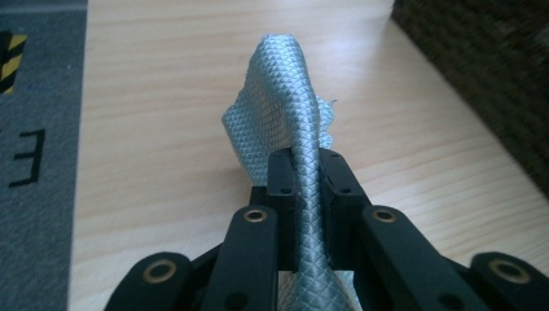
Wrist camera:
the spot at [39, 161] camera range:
0.827 metres
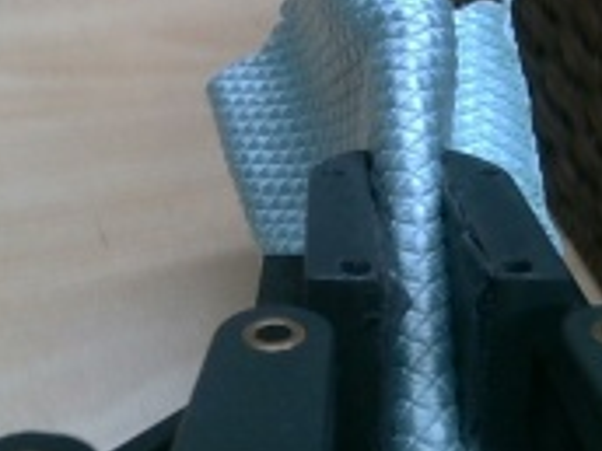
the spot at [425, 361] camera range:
0.087 metres
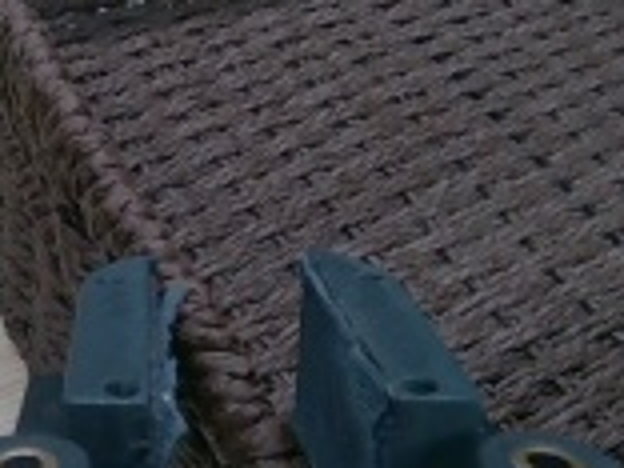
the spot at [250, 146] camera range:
0.281 metres
